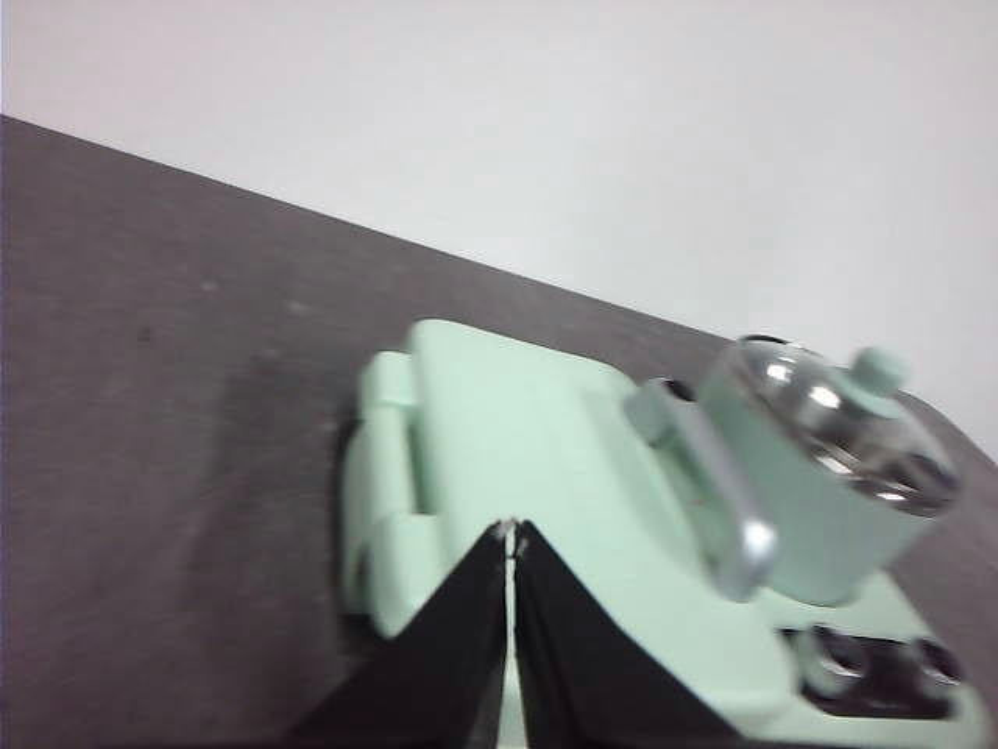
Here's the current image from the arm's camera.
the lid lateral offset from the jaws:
20cm to the right
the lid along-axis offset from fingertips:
29cm
